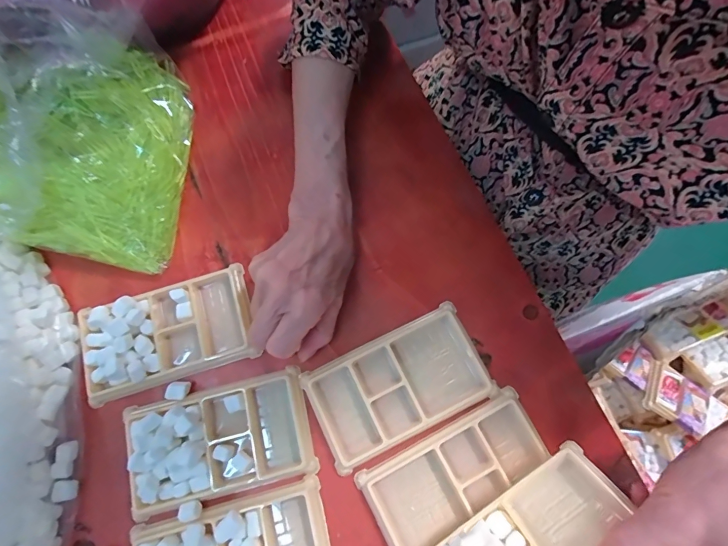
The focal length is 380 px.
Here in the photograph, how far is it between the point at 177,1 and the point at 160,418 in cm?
35.8

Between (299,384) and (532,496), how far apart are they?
0.18 meters

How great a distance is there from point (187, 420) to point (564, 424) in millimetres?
287

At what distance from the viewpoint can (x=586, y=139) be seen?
0.26m

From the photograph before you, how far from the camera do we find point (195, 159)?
1.160ft

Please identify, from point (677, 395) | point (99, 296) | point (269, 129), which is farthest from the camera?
point (677, 395)

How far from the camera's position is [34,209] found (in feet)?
0.99

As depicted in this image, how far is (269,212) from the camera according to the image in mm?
343

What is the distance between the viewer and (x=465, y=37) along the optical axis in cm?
29.4

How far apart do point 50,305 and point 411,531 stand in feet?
1.09

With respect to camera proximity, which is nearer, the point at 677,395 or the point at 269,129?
the point at 269,129

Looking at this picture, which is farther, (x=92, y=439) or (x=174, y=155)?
(x=174, y=155)

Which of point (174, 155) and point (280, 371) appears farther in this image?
point (174, 155)

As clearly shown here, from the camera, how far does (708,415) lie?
530mm

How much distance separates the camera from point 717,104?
20.5 centimetres

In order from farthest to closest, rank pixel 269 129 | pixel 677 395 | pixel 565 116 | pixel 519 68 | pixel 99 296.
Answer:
pixel 677 395 → pixel 269 129 → pixel 99 296 → pixel 519 68 → pixel 565 116

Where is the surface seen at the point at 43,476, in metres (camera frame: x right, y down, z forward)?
(-0.234, 0.148, 0.279)

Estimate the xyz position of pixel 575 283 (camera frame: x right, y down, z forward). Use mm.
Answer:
(227, 12, 412)

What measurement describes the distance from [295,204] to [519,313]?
0.20m

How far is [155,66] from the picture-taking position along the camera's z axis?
0.35 m

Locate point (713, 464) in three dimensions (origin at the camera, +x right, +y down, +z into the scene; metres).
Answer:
(0.180, 0.099, 0.198)

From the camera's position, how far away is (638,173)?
26.8 cm

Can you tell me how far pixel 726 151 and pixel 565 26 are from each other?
0.12 metres
